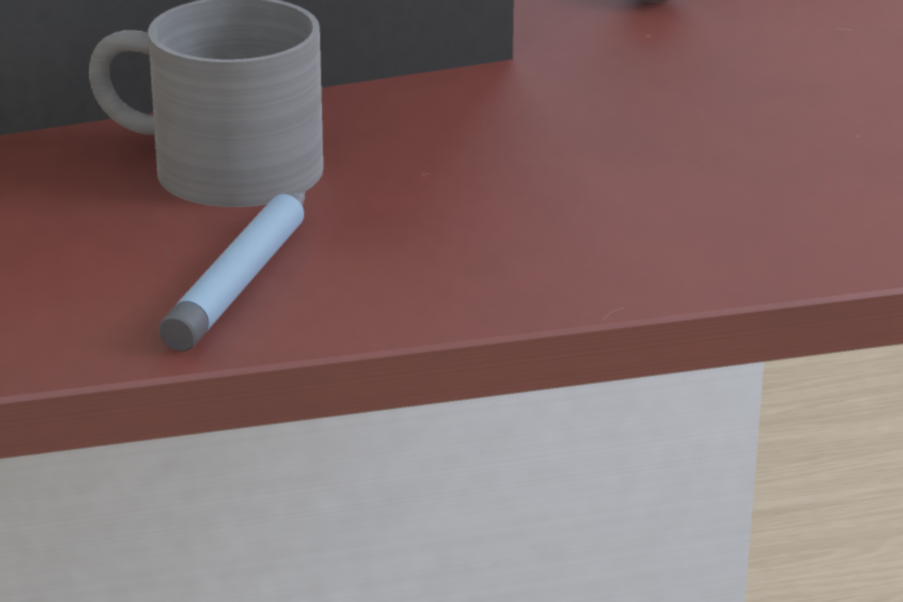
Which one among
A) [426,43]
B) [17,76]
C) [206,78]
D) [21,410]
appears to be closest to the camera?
[21,410]

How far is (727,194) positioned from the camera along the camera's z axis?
3.697 feet

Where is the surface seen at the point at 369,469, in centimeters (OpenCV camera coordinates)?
(-7.6, 15.6, 214.3)

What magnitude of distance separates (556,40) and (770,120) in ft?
0.493

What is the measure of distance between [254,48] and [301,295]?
0.175m

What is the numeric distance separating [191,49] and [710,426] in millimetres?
1156

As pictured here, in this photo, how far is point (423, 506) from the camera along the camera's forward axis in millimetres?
2178

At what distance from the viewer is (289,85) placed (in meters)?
1.094

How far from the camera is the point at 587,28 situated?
1.309m

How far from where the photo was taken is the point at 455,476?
2.170 meters

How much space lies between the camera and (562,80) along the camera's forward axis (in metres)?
1.246

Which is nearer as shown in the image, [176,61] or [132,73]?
[176,61]

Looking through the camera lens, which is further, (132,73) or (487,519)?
(487,519)

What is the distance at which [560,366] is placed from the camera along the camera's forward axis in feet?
3.341

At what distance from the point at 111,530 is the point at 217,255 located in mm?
1080

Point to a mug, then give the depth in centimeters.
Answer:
(226, 103), 108.7 centimeters

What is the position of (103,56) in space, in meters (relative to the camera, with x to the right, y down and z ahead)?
(-0.170, -0.119, 1.136)

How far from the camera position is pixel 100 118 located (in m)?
1.199
